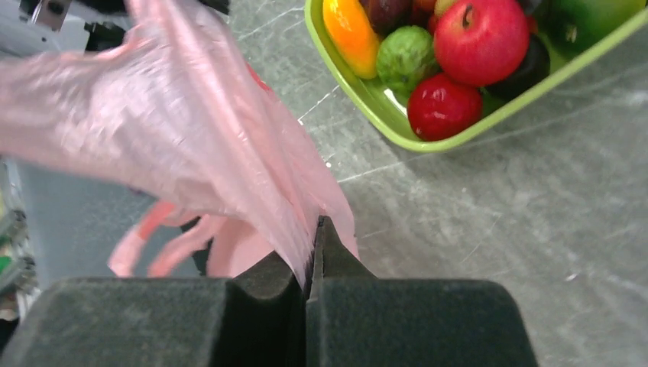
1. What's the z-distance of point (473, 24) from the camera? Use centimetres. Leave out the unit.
27.7
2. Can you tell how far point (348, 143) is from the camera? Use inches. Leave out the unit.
17.2
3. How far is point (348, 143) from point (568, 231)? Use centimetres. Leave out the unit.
25.9
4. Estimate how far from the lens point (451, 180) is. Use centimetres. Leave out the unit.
37.8
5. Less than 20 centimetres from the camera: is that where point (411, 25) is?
No
